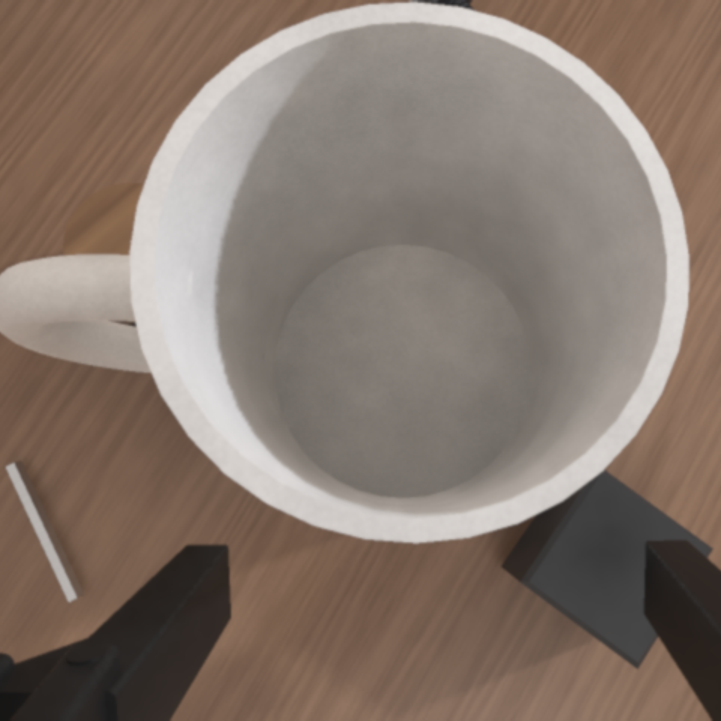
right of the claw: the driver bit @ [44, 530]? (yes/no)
No
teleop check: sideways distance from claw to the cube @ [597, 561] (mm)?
right 35
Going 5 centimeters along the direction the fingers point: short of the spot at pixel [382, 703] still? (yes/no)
No
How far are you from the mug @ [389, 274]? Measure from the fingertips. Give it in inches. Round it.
3
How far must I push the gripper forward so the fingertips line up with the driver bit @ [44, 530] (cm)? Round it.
4
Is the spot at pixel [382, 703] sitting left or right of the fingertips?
left
